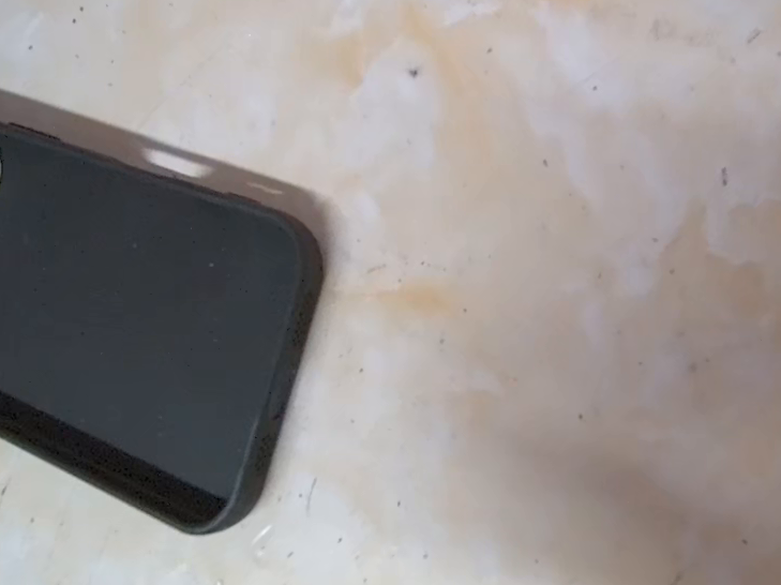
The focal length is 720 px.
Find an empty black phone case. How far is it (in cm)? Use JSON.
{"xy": [81, 309], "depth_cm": 19.3}
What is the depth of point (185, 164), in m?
0.186
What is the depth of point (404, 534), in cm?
15.9
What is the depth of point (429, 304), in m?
0.161
